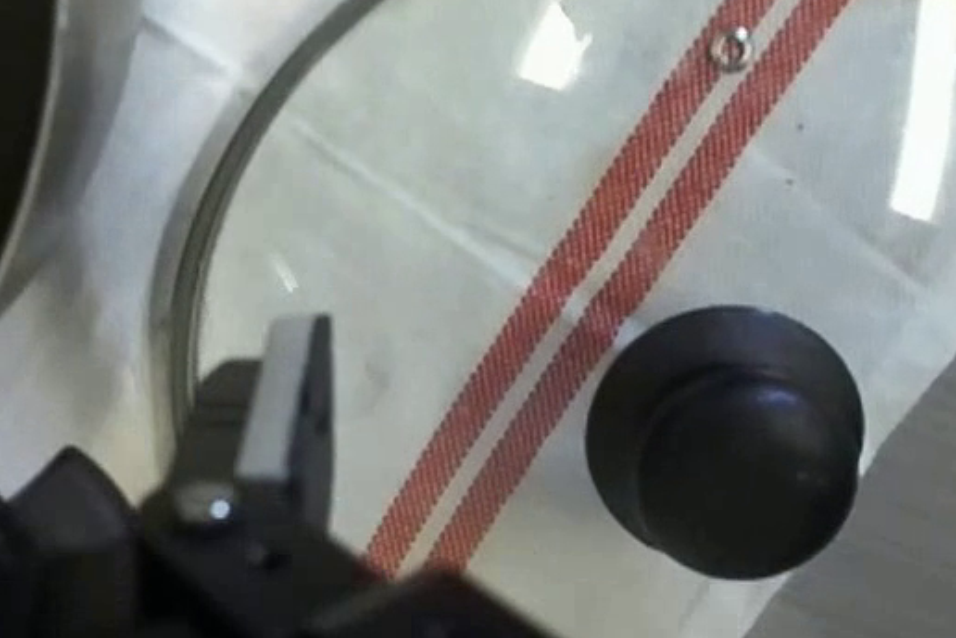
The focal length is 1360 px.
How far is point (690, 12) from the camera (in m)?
0.307
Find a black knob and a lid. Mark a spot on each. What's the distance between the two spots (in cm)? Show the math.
Black knob: at (725, 410), depth ≈ 27.6 cm
Lid: at (716, 173), depth ≈ 31.6 cm
Difference in the image plane ≈ 5.0 cm
Depth difference = 31.6 − 27.6 = 4.0 cm
Distance = √(difference in the image plane² + depth difference²) = √(5.0² + 4.0²) = 6.4 cm
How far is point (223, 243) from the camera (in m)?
0.320
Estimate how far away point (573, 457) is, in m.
0.333
